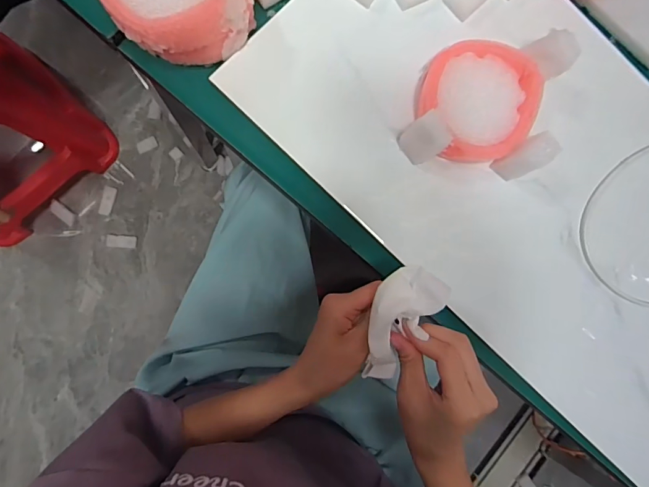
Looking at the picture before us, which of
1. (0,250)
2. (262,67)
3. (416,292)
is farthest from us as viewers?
(0,250)

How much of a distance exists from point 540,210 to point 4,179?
1.299 meters

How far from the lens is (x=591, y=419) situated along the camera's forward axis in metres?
0.373

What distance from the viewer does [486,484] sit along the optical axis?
1141 mm

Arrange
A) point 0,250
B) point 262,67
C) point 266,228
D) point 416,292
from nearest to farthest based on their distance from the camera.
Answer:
point 416,292
point 262,67
point 266,228
point 0,250

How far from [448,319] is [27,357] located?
1084 mm

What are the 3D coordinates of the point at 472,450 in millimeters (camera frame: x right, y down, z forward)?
(411, 576, 1143)

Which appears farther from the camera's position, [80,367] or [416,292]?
[80,367]

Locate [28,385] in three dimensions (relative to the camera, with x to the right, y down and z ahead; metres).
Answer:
(-0.732, 0.350, 1.016)

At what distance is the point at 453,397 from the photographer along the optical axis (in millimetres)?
270

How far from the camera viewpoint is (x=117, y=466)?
0.816ft

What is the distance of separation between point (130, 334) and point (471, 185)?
96.9 centimetres

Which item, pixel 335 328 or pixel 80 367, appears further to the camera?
pixel 80 367

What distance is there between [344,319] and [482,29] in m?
0.294

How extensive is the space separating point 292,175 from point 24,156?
1.096 metres

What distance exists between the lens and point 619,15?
40.4 centimetres

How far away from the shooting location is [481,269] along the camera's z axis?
1.203 ft

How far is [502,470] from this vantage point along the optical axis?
113.3 cm

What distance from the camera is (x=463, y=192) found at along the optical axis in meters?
0.366

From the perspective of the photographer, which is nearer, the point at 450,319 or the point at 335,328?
the point at 335,328

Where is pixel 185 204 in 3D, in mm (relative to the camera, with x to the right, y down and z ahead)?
(-367, -102, 1088)

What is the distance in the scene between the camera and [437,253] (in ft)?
1.201

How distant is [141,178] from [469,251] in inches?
37.12
